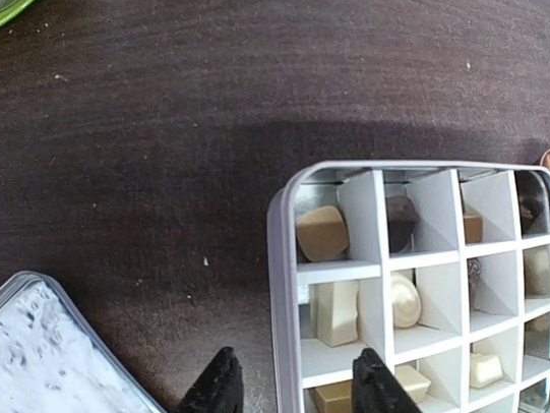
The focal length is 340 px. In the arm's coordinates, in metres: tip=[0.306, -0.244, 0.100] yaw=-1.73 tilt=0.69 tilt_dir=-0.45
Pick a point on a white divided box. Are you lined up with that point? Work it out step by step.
White divided box: pixel (513, 323)
Going straight down, the gripper lands at: (259, 319)
Gap right in the image: about 0.138 m
Gap up in the image: about -0.010 m
Image right, in the arm's axes = (cos(yaw), sin(yaw)) = (cos(-1.73), sin(-1.73)) = (-0.159, -0.987)
Image up, in the arm's axes = (-sin(yaw), cos(yaw)) = (0.987, -0.159)
Move = gap right * image right + gap up * image up = 0.138 * (-0.159, -0.987) + (-0.010) * (0.987, -0.159) = (-0.032, -0.135) m
Target = tip + move = (0.306, -0.244) + (-0.032, -0.135) = (0.274, -0.379) m
Distance to move = sqrt((-0.032)^2 + (-0.135)^2) = 0.139 m
Lined up (within 0.02 m)? 0.139 >= 0.02, so no
